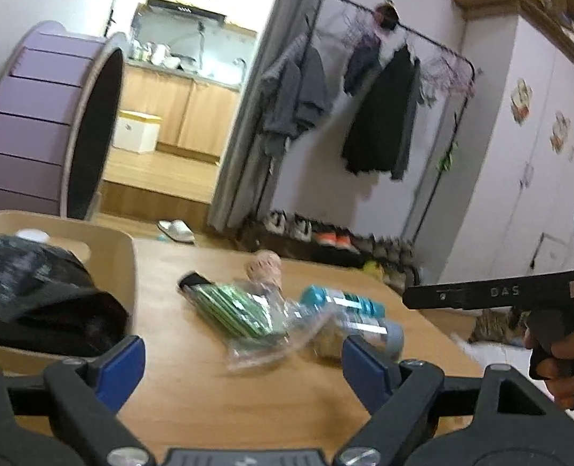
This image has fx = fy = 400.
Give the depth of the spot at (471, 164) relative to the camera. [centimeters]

202.5 cm

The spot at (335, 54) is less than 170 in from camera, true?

yep

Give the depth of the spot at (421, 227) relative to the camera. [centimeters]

233.9 cm

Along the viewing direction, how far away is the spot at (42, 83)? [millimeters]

889 mm

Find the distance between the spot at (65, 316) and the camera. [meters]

0.166 m

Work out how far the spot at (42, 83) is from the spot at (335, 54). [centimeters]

158.5 cm

